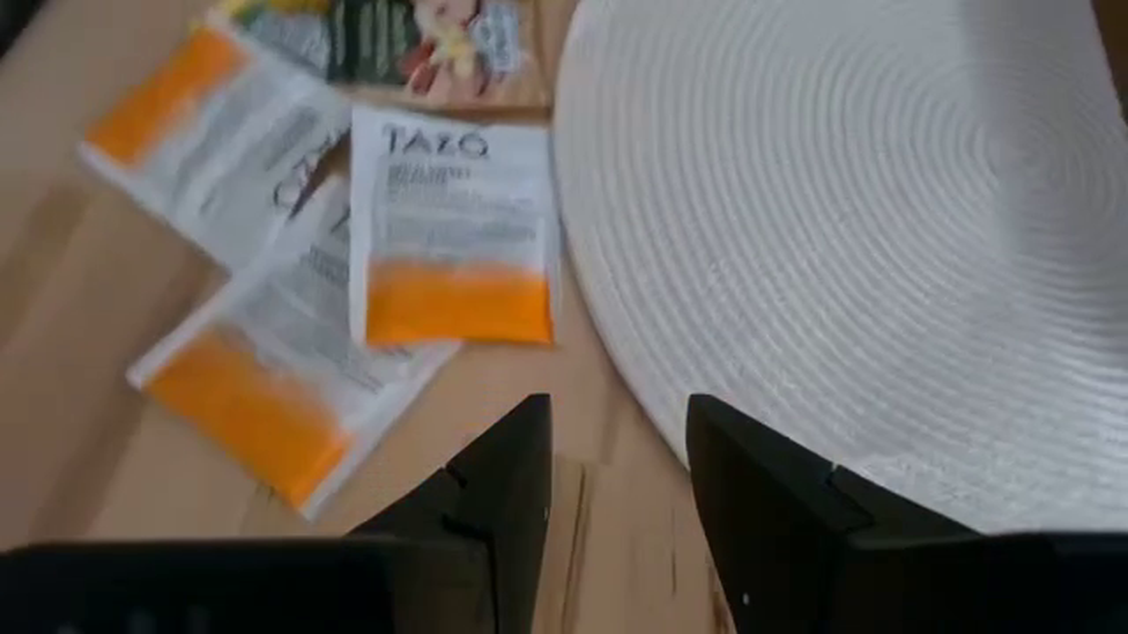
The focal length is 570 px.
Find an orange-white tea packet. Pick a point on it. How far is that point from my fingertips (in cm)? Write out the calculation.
Where the fingertips would meet: pixel (630, 415), depth ≈ 10.9 cm
Orange-white tea packet: pixel (217, 134), depth ≈ 18.2 cm
Forward = object depth - fingertip depth = 18.2 - 10.9 = 7.3 cm
Right of the fingertips ≈ -12.6 cm
Down from the fingertips ≈ -7.8 cm
Straight-line distance = √(forward² + right² + down²) = √(7.3² + (-12.6)² + (-7.8)²) = 16.5 cm
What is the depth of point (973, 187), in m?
0.216
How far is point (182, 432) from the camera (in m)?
0.152
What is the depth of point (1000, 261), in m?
0.205
